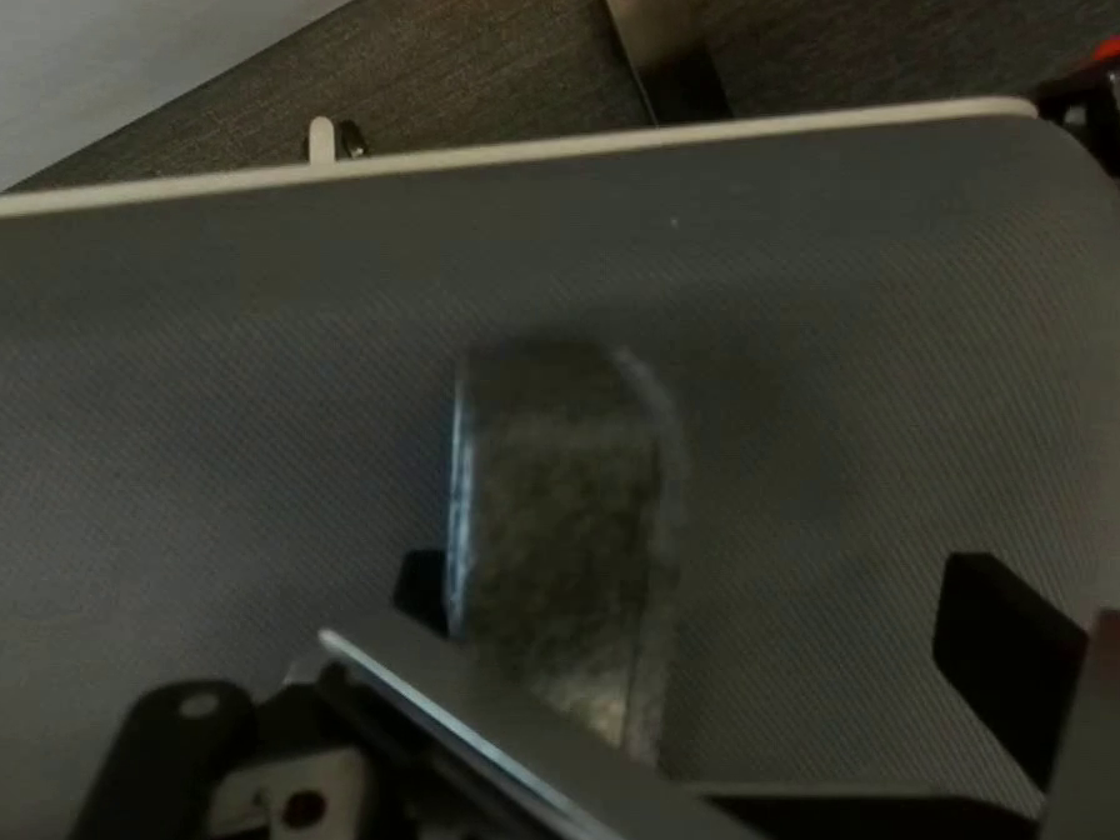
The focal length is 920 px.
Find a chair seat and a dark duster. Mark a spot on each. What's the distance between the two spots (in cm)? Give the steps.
Chair seat: at (156, 474), depth ~ 16.0 cm
Dark duster: at (558, 523), depth ~ 13.2 cm
Difference across the image ~ 6.9 cm
Depth difference = 16.0 - 13.2 = 2.8 cm
Straight-line distance = sqrt(difference across the image**2 + depth difference**2) = sqrt(6.9**2 + 2.8**2) = 7.4 cm
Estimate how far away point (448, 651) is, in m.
0.114
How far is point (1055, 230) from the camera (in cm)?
17.3
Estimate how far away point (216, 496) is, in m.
0.163
